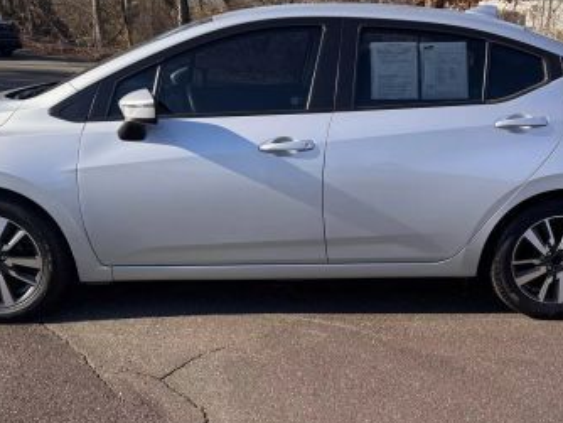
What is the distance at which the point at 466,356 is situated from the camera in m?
3.86

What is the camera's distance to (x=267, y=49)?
4201 mm

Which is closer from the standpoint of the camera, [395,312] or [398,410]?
[398,410]

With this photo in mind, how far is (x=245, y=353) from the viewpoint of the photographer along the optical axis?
3.92 metres

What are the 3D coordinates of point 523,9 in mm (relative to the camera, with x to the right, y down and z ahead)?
(5452, -4530, 17698)

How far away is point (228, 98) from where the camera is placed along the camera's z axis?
13.6 feet

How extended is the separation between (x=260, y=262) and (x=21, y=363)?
51.5 inches

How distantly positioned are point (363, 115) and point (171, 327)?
1.54m

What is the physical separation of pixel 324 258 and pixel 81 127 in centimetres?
143

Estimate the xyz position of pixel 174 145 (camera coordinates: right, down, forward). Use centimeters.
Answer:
(-54, -33, 404)

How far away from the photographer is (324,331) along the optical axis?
4185 millimetres

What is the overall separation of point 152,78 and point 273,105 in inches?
25.1

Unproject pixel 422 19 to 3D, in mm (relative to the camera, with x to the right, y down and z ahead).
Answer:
(761, -1027, 4260)

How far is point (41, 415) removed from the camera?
3.33 m

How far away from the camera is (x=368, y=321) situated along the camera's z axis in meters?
4.32

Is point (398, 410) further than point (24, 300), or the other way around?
point (24, 300)

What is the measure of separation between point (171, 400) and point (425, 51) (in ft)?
7.41

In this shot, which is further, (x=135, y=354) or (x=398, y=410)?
(x=135, y=354)

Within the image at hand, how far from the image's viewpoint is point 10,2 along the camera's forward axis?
35.9m

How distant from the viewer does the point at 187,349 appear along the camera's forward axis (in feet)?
13.0

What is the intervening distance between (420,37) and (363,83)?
1.33 feet
